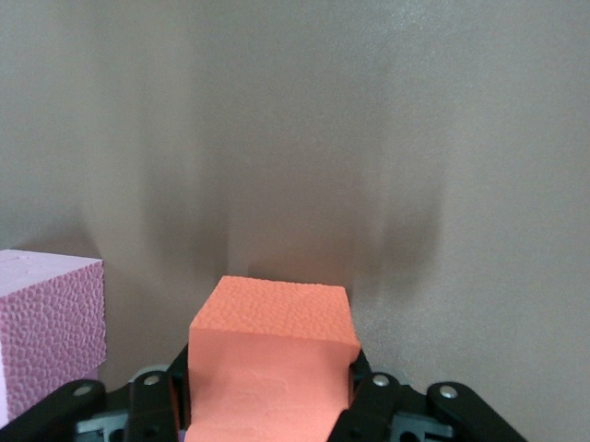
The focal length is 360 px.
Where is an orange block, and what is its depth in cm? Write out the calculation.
Pixel: (275, 345)
Edge pixels: (189, 358), (349, 364)
Apparent size = sqrt((349 - 189)^2 + (364 - 358)^2) = 160 px
True size ≈ 5.4 cm
Distance from the camera = focal length * true size / apparent size = 360 * 5.4 / 160 = 12.2 cm
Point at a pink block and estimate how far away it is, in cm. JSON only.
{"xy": [52, 294], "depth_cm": 16.4}
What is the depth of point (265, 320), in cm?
12.6
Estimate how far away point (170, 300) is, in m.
0.19
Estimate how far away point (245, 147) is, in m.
0.17
